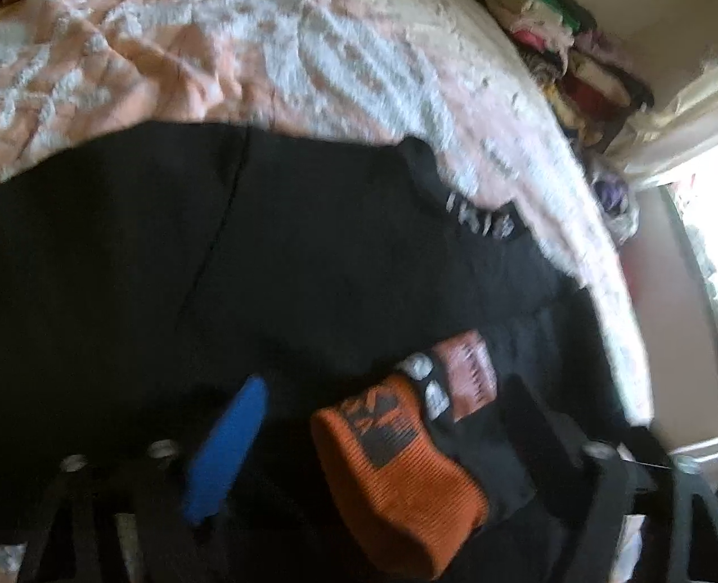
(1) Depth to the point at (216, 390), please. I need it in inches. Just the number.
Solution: 4.5
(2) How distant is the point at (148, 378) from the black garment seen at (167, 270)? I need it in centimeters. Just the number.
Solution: 4.3
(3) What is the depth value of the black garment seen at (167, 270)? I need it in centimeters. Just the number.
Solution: 11.9
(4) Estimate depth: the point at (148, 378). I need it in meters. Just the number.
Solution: 0.099
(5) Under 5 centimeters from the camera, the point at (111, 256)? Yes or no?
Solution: No
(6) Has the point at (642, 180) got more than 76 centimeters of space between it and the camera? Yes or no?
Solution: Yes
